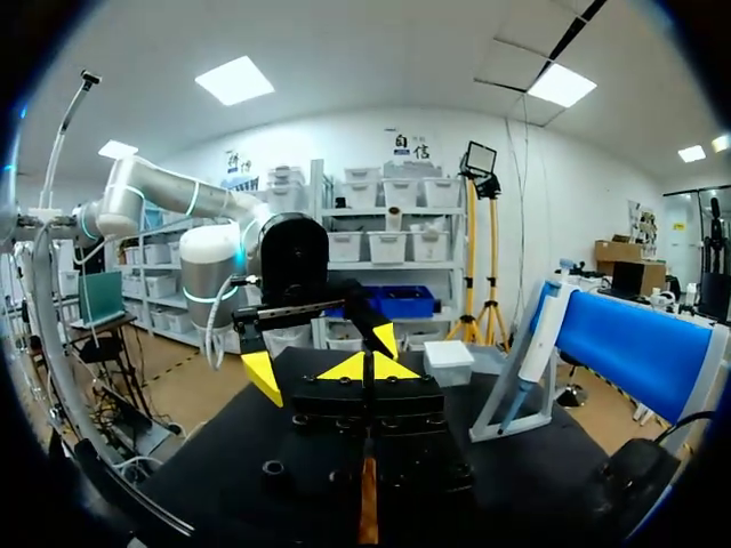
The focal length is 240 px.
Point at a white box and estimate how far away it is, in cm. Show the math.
Position in the image: (386, 244)
Edges: (370, 247), (404, 247)
Apparent span = 404 - 370 = 34 px
True span ~ 25.0 cm
Depth = focal length * true span / apparent span = 240 * 25.0 / 34 = 176.5 cm
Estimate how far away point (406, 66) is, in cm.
153.1
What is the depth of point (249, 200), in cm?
64.3
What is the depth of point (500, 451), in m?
0.256
